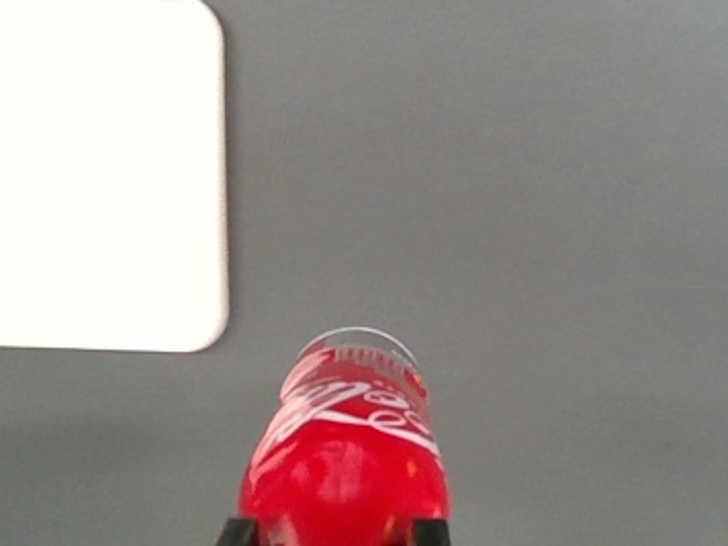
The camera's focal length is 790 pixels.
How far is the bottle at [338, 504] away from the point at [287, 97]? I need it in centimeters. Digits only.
46.4
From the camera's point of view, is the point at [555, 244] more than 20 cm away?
yes
